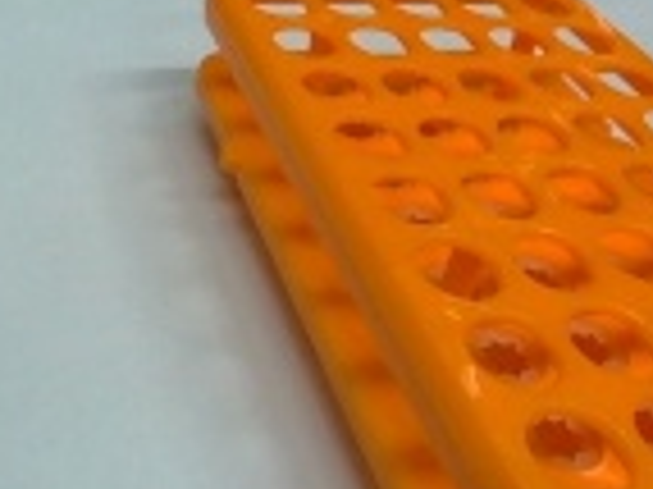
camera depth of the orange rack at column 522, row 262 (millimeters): 224
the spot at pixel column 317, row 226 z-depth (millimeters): 223
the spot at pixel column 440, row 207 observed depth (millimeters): 227
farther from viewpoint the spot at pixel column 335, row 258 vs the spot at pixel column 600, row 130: spot at pixel column 600, row 130
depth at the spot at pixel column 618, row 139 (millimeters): 265
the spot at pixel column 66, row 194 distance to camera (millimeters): 271
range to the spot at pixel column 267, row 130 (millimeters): 249
